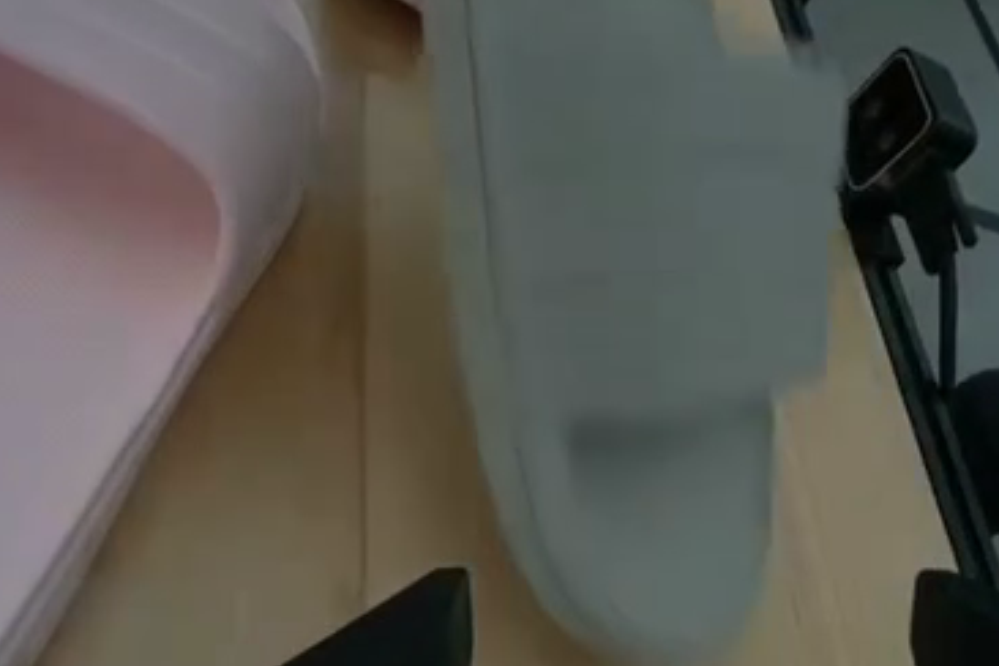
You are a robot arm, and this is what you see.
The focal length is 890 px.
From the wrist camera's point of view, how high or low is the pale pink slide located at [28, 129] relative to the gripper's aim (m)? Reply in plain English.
Jog 0.060 meters up.
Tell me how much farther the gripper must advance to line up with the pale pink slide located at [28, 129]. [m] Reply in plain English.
The pale pink slide located at [28, 129] is 0.132 meters ahead.
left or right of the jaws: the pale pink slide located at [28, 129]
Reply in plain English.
Confirmed: left.
